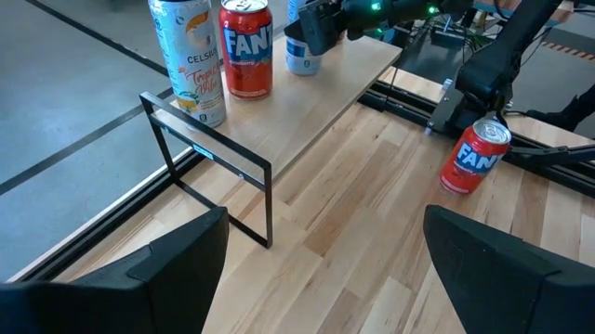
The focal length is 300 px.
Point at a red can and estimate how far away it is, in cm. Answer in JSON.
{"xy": [244, 14], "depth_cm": 33.6}
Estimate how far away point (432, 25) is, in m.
2.18
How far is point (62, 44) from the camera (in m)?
2.47
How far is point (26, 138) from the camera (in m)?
1.76
